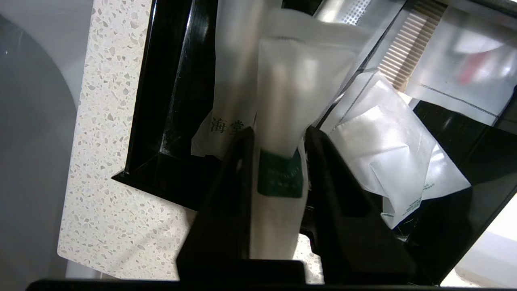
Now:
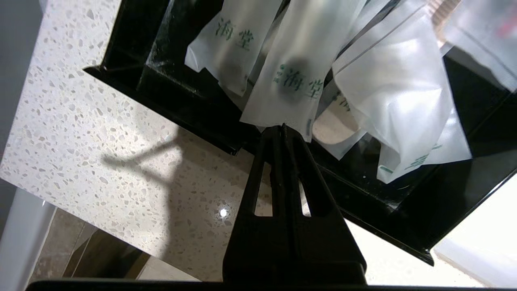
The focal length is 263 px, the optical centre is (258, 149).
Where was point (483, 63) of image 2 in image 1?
[452, 109]
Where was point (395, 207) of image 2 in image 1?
[404, 239]
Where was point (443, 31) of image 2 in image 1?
[408, 89]
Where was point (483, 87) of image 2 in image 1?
[460, 126]
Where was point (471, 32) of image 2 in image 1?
[434, 86]
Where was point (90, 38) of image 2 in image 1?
[112, 136]
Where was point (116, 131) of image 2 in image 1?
[145, 206]
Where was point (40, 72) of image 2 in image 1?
[78, 168]
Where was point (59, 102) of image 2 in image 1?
[96, 189]
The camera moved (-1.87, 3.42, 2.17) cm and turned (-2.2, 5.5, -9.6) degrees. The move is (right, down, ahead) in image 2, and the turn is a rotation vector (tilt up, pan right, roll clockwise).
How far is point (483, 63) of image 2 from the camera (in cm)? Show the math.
Same point in image 1: (452, 109)
Lens distortion: small
With the camera's turn undone = (452, 109) rotated by (2.2, -5.5, 9.6) degrees = (421, 131)
Disparity in y = 131 - 63 = 68 px
Pixels from centre = 131 - 149 = -18 px
Depth = (focal length × move down - pixels from centre × move ahead) / disparity = (263 × 3.42 - (-18) × 2.17) / 68 = (899.46 - (-39.06)) / 68 = 938.52 / 68 = 13.8 cm
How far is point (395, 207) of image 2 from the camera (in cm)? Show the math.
Same point in image 1: (404, 239)
Lens distortion: small
With the camera's turn undone = (404, 239) rotated by (2.2, -5.5, 9.6) degrees = (356, 244)
Disparity in x = 356 - 395 = -39 px
Pixels from centre = 356 - 258 = 98 px
Depth = (focal length × move right - pixels from centre × move ahead) / disparity = (263 × (-1.87) - 98 × 2.17) / (-39) = (-491.81 - 212.66) / (-39) = -704.47 / (-39) = 18.1 cm
